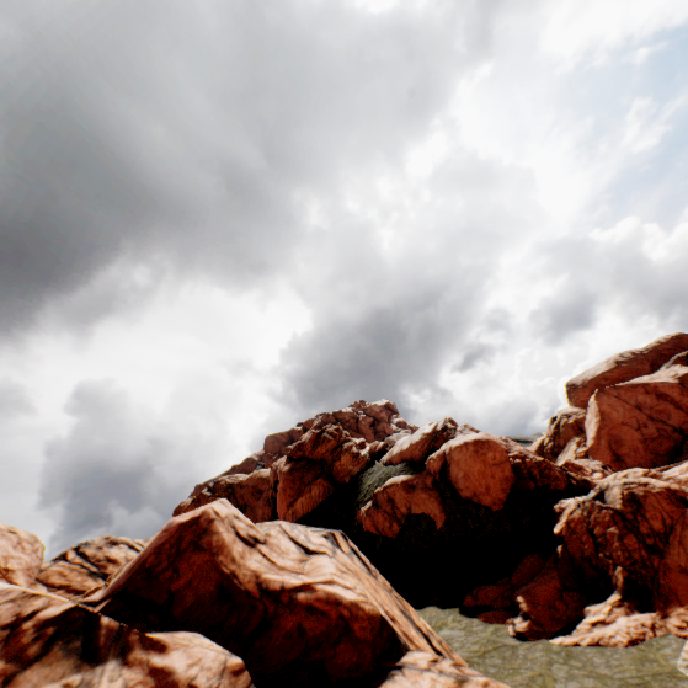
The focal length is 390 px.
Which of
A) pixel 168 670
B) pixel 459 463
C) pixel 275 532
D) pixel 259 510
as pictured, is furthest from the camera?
pixel 259 510

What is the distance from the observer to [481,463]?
27.5m

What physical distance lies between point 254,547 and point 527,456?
2589cm

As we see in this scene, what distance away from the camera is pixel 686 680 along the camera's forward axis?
12162 millimetres

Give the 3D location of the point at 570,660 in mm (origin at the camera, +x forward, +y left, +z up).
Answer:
(14586, -8697, -12205)

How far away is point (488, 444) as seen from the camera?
28211 millimetres

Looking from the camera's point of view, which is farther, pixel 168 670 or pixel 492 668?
pixel 492 668

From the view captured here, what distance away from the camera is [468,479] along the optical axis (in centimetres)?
2775

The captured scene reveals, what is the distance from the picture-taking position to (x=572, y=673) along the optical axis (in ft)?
45.1

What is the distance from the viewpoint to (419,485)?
31181 millimetres

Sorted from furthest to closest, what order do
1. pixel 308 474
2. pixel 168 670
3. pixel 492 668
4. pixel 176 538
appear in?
pixel 308 474 > pixel 492 668 > pixel 176 538 > pixel 168 670

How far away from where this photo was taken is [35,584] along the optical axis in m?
64.0

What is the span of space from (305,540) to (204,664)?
688 centimetres

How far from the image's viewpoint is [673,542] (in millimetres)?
17396

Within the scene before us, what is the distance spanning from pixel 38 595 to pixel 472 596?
21.7 m

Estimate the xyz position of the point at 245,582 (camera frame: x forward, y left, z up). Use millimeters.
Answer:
(9747, 2464, -6054)

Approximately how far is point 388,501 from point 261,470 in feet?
120

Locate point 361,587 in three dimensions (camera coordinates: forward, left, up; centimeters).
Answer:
(1140, -52, -726)

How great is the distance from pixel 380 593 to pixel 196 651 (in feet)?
26.4

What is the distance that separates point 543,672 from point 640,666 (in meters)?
3.24

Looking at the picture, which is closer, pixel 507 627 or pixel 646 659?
pixel 646 659

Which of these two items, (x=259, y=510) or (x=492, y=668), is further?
(x=259, y=510)

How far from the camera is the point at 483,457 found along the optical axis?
27.6 metres
